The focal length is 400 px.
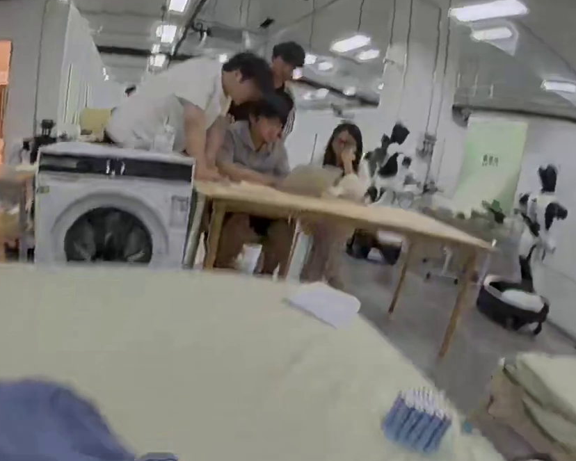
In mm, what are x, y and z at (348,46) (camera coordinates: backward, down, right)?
(-7504, -3635, 1359)

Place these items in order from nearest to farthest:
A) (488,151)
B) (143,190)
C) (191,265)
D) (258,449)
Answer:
(258,449) < (143,190) < (191,265) < (488,151)

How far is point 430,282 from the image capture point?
171.59 inches

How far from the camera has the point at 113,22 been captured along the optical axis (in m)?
7.093

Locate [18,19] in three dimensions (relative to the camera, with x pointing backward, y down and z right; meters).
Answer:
(-4.653, -3.544, -3.711)

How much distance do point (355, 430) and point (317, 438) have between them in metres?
0.072

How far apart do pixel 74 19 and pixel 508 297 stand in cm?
695.7

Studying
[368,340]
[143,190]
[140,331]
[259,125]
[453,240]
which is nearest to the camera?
[140,331]

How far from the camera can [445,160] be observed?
6531mm

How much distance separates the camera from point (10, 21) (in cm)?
460.8

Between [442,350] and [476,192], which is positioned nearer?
[442,350]

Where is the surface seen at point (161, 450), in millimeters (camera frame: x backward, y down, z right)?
(-389, 253, -138)

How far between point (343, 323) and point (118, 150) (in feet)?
3.417

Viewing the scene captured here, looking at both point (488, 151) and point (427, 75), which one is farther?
point (427, 75)

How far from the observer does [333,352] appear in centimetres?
77.0

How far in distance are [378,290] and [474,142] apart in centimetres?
294.2

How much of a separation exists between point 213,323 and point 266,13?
30.117ft

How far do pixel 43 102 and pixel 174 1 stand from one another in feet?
9.777

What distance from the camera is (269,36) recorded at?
8.592 metres

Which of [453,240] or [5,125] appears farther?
[5,125]

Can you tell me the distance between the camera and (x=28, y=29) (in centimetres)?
476.0

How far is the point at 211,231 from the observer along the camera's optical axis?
1.598m

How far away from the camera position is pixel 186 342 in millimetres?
658
